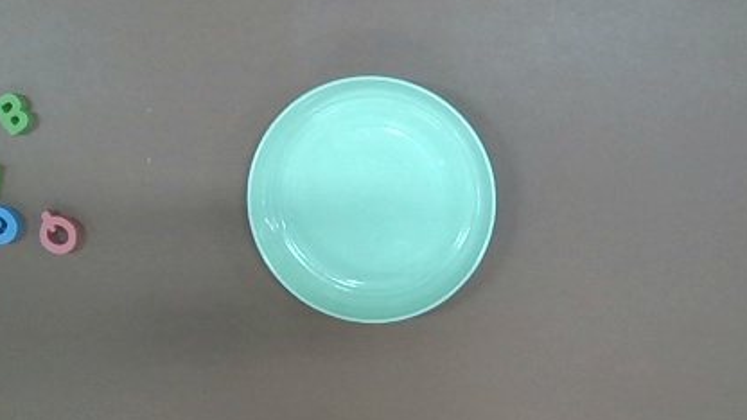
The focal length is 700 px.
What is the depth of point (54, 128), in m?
0.579
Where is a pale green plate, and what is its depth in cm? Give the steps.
Location: (370, 175)
Endpoints: (248, 199), (494, 199)
Size in pixels = 494 - 248 = 246 px
Real size: about 19.7 cm
Distance = focal length * real size / size in pixels = 700 * 19.7 / 246 = 56.1 cm
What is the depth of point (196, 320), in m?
0.606
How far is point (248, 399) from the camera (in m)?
0.617
